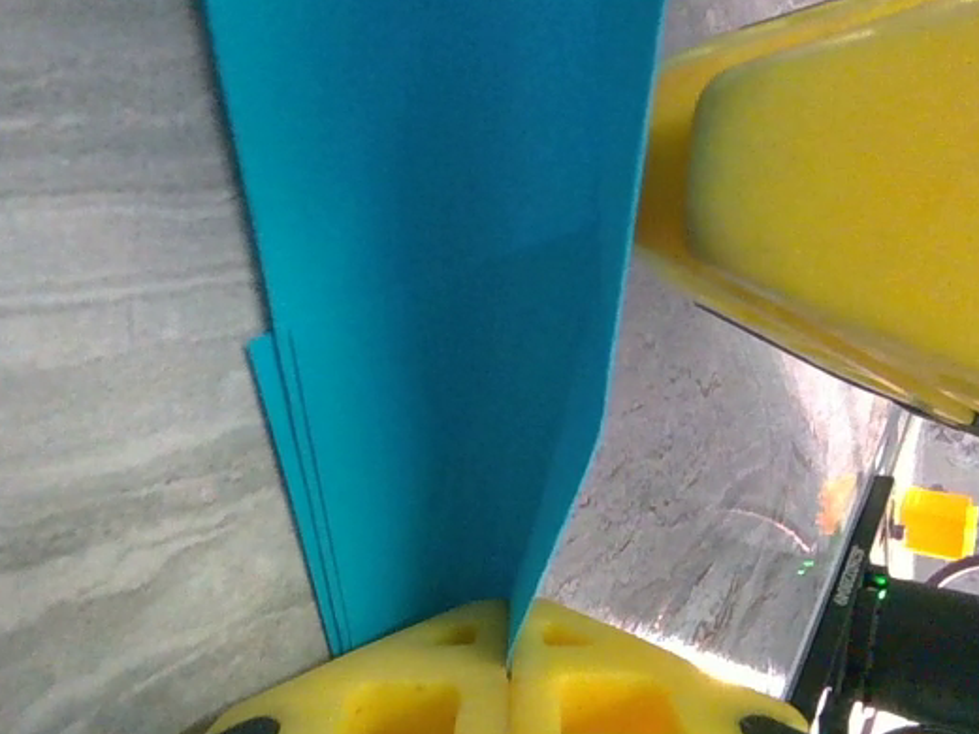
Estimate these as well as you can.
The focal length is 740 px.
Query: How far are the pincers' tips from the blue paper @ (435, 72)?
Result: approximately 2.6in
